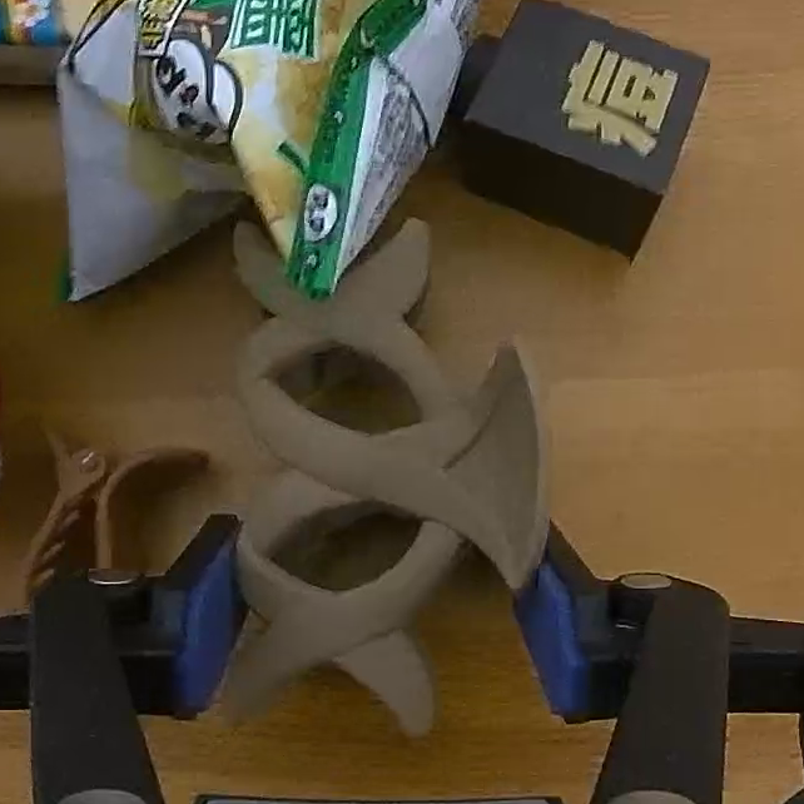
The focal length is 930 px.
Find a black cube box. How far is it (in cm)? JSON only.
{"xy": [580, 110], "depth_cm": 17.0}
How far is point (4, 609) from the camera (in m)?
0.175
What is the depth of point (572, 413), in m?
0.179
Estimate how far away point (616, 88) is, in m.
0.171
